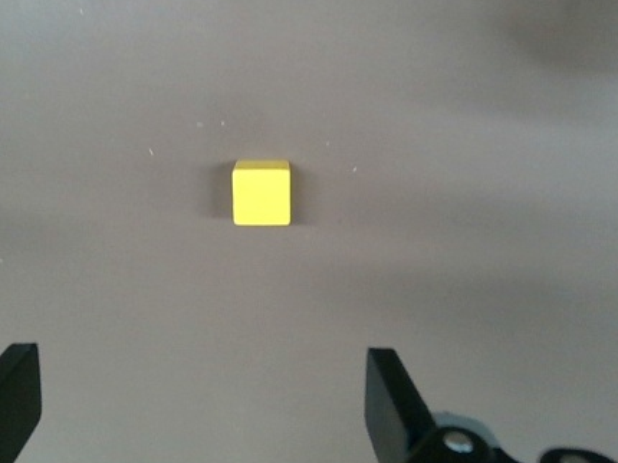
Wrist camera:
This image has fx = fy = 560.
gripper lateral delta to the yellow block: right by 2.9 cm
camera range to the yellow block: 48.5 cm
